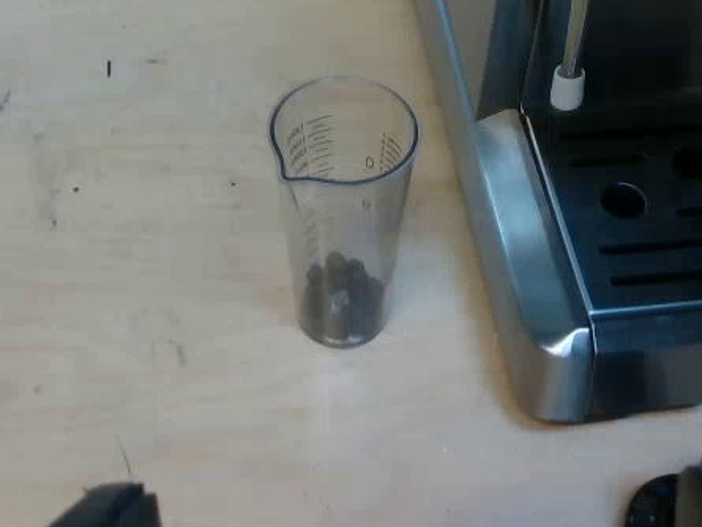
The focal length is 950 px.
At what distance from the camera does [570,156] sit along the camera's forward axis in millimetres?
407

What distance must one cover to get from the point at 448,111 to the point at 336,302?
0.132 metres

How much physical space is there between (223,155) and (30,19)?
0.143 metres

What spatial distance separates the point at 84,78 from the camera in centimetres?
50.7

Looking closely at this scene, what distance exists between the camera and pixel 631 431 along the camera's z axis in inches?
15.41

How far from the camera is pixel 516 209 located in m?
0.393

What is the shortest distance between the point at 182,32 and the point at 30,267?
167 mm

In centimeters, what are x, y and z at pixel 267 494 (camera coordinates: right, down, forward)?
(-3.3, 9.0, 37.1)

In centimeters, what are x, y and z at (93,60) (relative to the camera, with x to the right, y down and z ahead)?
(-13.3, -10.5, 51.5)

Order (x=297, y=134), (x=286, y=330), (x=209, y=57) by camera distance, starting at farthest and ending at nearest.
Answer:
(x=209, y=57)
(x=286, y=330)
(x=297, y=134)

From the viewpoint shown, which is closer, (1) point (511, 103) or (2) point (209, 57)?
(1) point (511, 103)

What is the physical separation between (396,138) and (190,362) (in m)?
0.133

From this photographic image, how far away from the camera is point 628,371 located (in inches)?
14.19

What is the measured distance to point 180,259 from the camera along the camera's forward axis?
43.9 cm

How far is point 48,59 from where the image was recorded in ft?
1.686

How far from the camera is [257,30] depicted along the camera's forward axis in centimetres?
53.4
